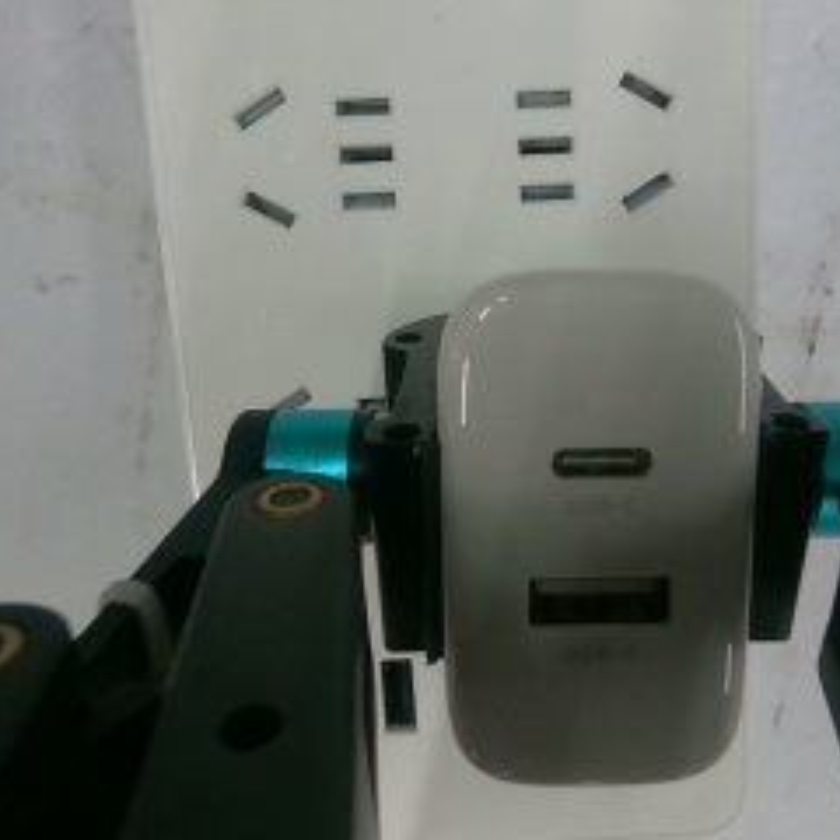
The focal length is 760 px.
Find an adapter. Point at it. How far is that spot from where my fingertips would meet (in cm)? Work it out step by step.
Where the fingertips would meet: at (563, 463), depth ≈ 11.2 cm
Adapter: at (600, 376), depth ≈ 8.3 cm
Ahead = object depth - fingertip depth = 8.3 - 11.2 = -2.9 cm
Right of the fingertips ≈ 0.2 cm
Down from the fingertips ≈ -1.1 cm
Total distance = √(ahead² + right² + down²) = √((-2.9)² + 0.2² + (-1.1)²) = 3.1 cm
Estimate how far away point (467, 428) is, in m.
0.08
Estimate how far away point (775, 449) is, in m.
0.09
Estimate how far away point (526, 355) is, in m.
0.08
